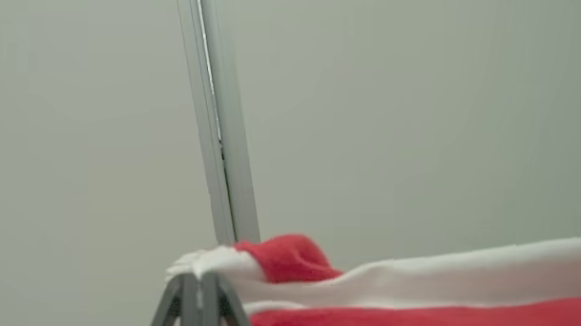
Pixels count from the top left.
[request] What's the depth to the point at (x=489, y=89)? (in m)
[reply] 0.932 metres
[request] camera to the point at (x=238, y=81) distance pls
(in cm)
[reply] 73.0 centimetres
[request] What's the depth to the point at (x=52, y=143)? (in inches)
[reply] 23.9 inches
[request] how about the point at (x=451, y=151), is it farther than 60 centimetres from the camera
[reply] Yes
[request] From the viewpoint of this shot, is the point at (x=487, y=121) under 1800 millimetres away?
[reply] Yes
